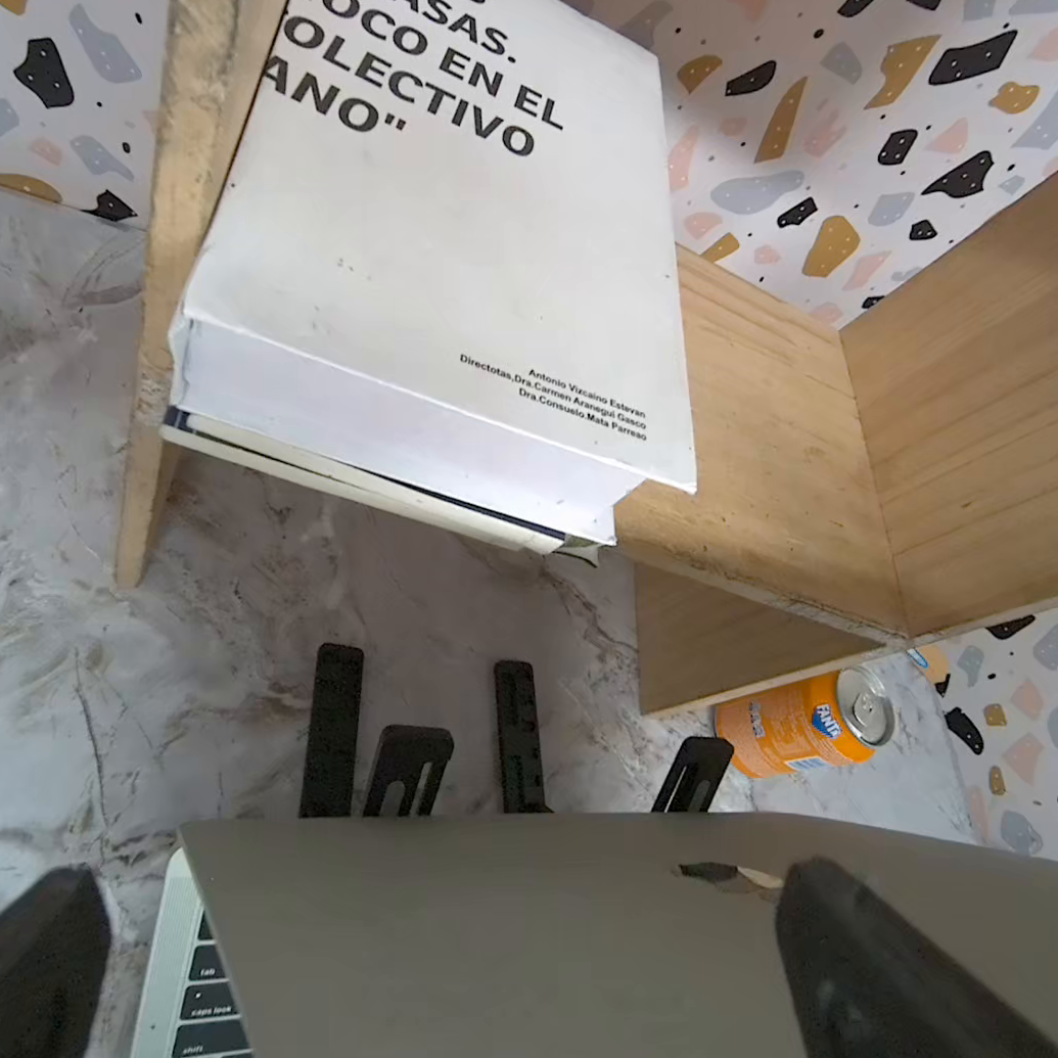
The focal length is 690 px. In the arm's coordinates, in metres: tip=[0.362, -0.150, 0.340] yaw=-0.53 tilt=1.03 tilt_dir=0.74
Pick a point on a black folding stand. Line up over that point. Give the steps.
Black folding stand: at (411, 743)
Going straight down, the gripper lands at: (171, 905)
Gap right in the picture ≈ 0.061 m
Gap up in the picture ≈ 0.051 m
Picture right, in the arm's axes = (cos(yaw), sin(yaw)) = (cos(-0.53), sin(-0.53)) = (0.863, -0.506)
Picture up, in the arm's axes = (-sin(yaw), cos(yaw)) = (0.506, 0.863)
Move = gap right × picture right + gap up × picture up = 0.061 × (0.863, -0.506) + 0.051 × (0.506, 0.863) = (0.078, 0.013) m
Goal = tip + move = (0.362, -0.150) + (0.078, 0.013) = (0.440, -0.137) m
Length of the move = √(0.078² + 0.013²) = 0.079 m
Lined up before moving (within 0.02 m)? 0.079 ≥ 0.02, so no
